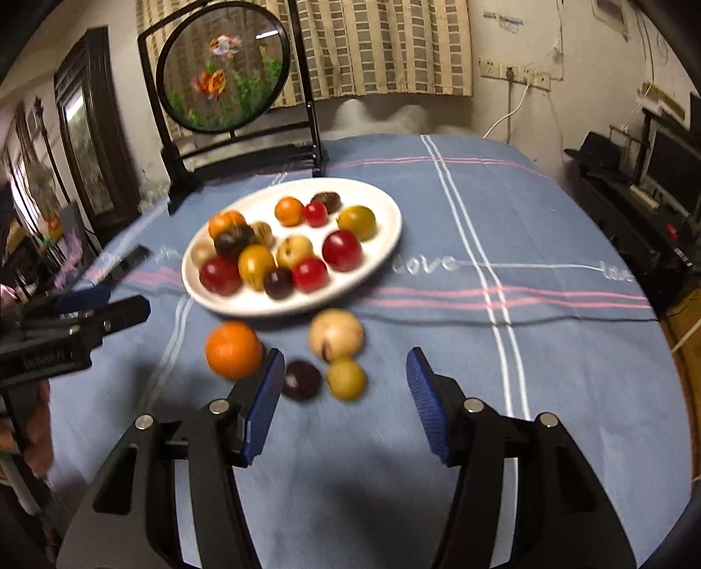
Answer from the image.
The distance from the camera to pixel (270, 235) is 11.6 in.
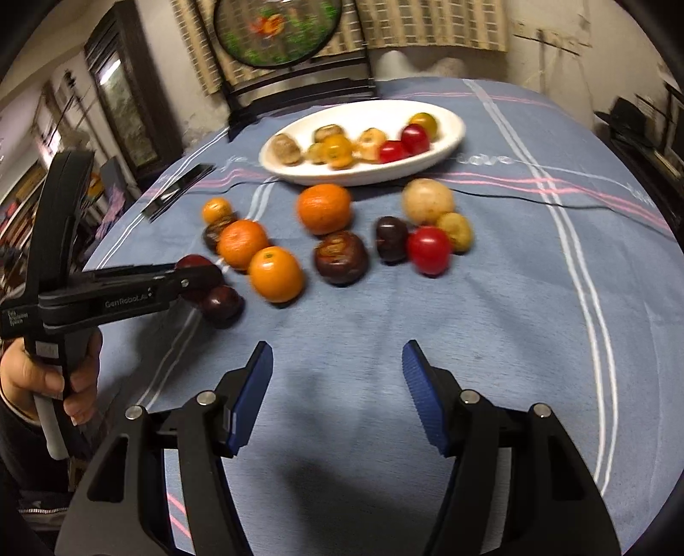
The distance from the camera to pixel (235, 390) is 3.1 in.
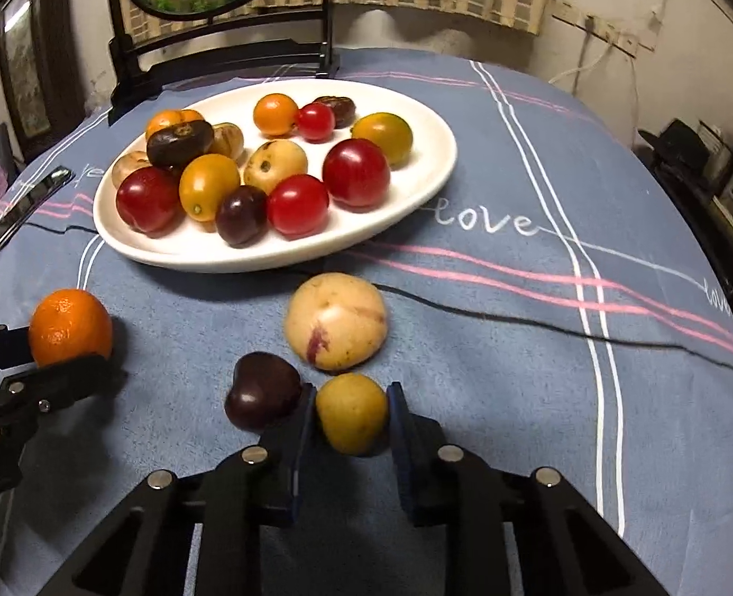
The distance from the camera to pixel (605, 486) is 3.8 in.
